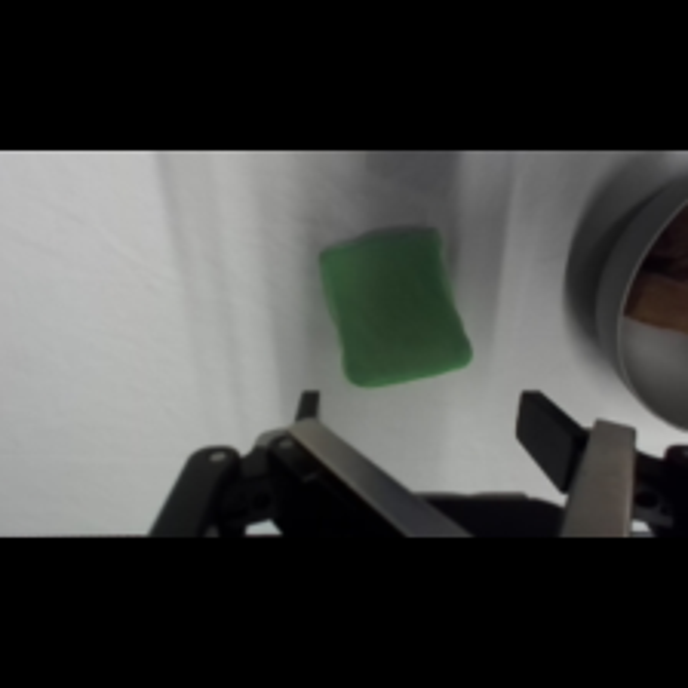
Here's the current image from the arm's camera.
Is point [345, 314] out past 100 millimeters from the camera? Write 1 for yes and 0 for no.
1
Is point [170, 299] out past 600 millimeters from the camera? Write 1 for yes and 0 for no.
0
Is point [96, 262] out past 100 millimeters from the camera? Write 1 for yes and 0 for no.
1
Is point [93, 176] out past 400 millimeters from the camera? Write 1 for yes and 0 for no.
0
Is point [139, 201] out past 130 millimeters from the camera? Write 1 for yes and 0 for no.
1
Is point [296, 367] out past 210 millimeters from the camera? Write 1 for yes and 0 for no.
1
